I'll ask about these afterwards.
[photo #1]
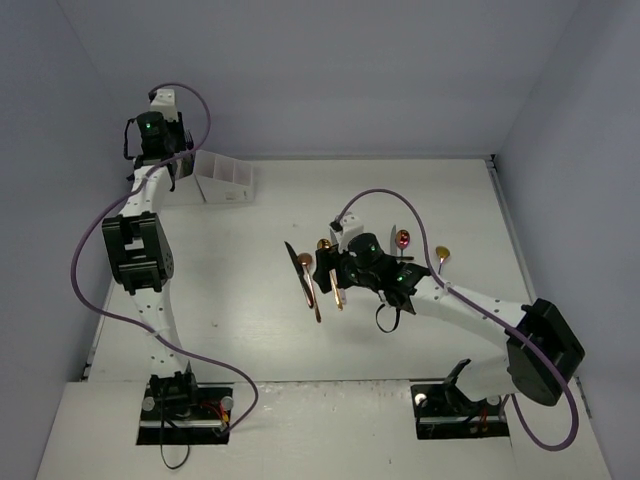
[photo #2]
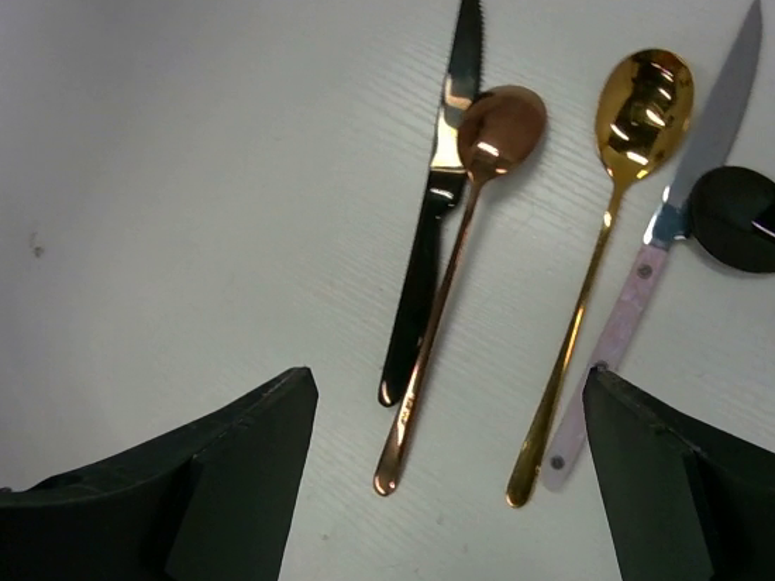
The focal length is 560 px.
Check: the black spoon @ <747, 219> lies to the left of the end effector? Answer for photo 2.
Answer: Nope.
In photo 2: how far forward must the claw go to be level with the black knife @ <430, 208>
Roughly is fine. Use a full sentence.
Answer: In the gripper's forward direction, the gap from the tips to the black knife @ <430, 208> measures 13 cm.
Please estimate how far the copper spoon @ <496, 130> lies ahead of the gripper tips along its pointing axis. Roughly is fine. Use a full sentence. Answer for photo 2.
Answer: Along the tool axis, the copper spoon @ <496, 130> sits beyond the tool tip by 15 cm.
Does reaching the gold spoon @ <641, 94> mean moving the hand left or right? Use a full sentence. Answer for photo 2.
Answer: Relative to the gripper, the gold spoon @ <641, 94> is on the right.
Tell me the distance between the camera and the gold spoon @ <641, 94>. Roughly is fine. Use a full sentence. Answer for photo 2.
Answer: The gold spoon @ <641, 94> appears at a camera distance of 23 cm.
